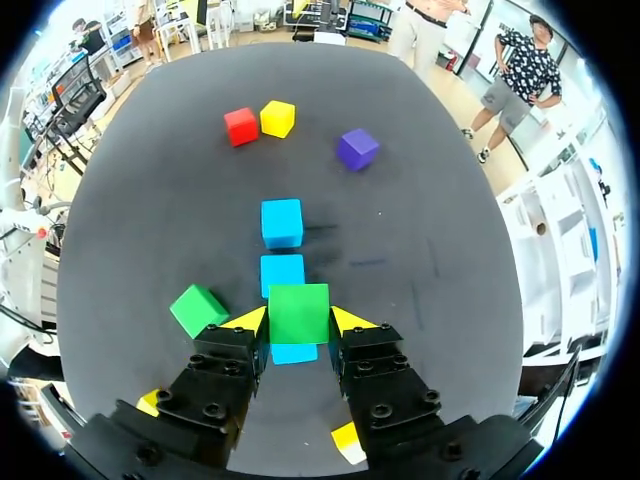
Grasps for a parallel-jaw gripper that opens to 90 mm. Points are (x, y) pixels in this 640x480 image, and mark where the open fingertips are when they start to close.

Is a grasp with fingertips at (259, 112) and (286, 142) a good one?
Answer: Yes

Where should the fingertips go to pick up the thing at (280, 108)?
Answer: [[256, 113], [304, 135]]

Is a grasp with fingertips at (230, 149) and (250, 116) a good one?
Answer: Yes

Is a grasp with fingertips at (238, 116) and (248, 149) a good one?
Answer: Yes

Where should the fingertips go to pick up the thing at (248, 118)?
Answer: [[210, 146], [261, 112]]

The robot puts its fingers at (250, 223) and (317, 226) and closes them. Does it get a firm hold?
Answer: Yes

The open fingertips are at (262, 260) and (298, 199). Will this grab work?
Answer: Yes

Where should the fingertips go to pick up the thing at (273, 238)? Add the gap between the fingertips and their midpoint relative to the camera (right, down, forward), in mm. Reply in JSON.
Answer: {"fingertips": [[252, 232], [313, 226]], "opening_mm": 52, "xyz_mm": [-20, -3, 177]}

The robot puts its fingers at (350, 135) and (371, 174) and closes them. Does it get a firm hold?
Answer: Yes

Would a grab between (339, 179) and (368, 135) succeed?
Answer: Yes

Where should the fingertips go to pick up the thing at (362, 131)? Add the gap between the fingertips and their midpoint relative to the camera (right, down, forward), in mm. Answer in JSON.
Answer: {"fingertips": [[339, 136], [374, 173]], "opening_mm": 61, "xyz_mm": [54, -86, 215]}

